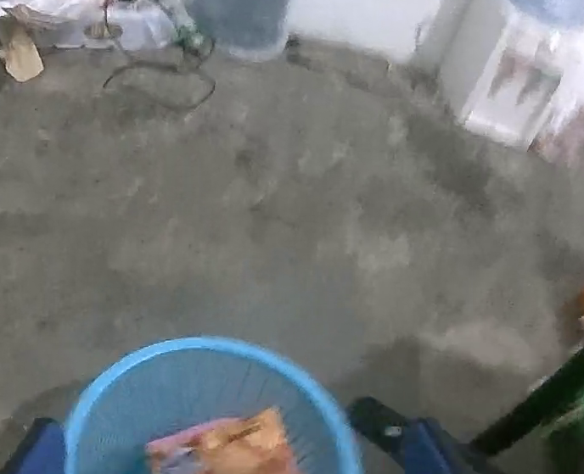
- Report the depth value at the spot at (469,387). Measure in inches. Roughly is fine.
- 32 inches
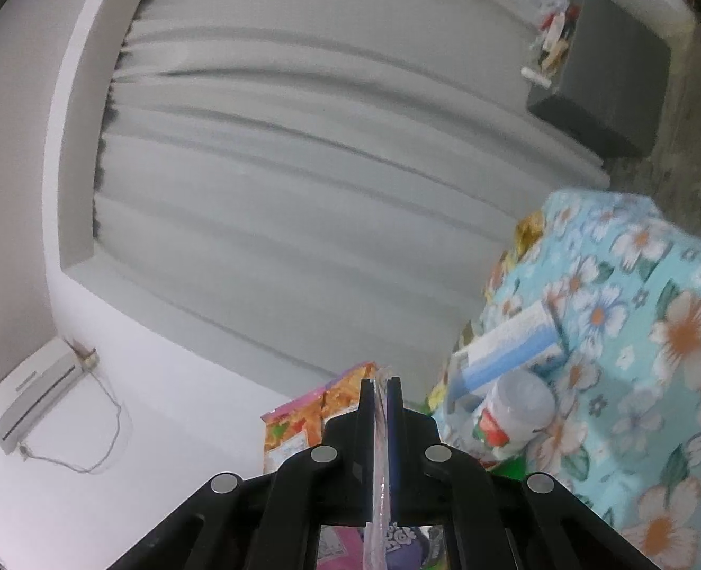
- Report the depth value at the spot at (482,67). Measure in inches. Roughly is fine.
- 38 inches
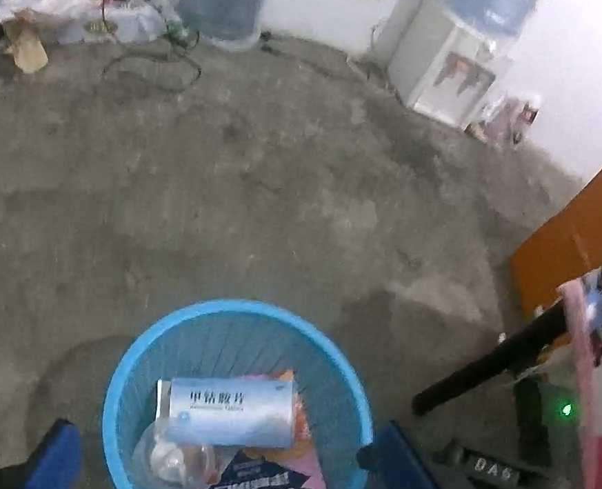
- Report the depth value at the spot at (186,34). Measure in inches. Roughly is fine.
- 43 inches
